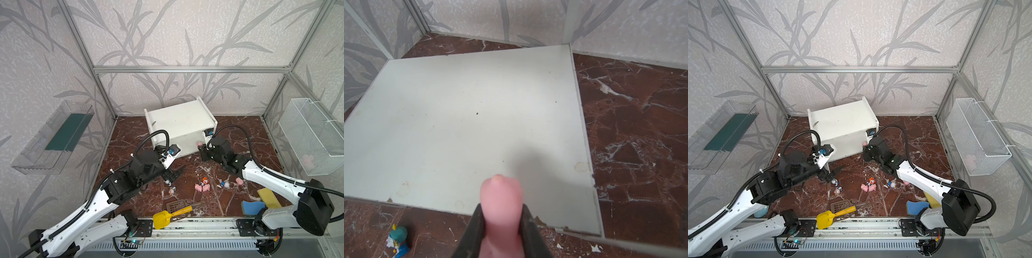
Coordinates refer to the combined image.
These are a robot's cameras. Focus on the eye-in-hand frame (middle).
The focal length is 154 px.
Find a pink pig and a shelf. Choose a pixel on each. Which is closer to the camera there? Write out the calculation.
Pink pig: pixel (501, 192), depth: about 8.1 cm
Shelf: pixel (453, 115), depth: about 17.7 cm
Comparison: 8.1 < 17.7
Closer to the camera: pink pig
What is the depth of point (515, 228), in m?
0.077
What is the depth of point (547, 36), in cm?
46.6
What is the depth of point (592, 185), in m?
0.117
